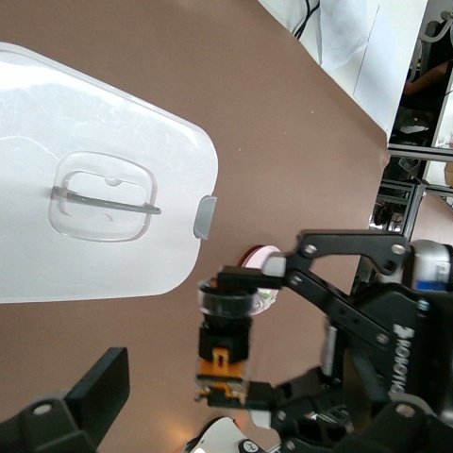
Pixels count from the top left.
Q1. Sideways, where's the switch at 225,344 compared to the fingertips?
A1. 0.8 cm to the left

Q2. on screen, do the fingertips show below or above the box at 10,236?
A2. below

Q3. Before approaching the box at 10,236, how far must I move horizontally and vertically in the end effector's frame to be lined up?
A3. 22.3 cm to the left; 4.1 cm up

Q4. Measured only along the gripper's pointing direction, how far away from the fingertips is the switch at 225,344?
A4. ~3.7 cm

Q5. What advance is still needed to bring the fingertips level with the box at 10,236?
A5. ~18.1 cm

